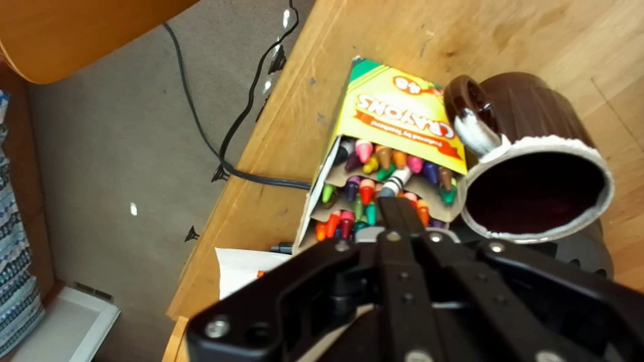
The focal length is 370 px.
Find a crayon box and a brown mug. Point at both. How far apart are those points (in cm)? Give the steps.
Crayon box: pixel (392, 114), depth ≈ 21.2 cm
Brown mug: pixel (540, 180), depth ≈ 20.9 cm
Offset in the image plane ≈ 9.1 cm
Depth offset = 21.2 − 20.9 = 0.3 cm
Straight-line distance = √(offset in the image plane² + depth offset²) = √(9.1² + 0.3²) = 9.1 cm
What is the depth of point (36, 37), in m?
0.26
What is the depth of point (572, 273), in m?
0.11
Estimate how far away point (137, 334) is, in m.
3.16
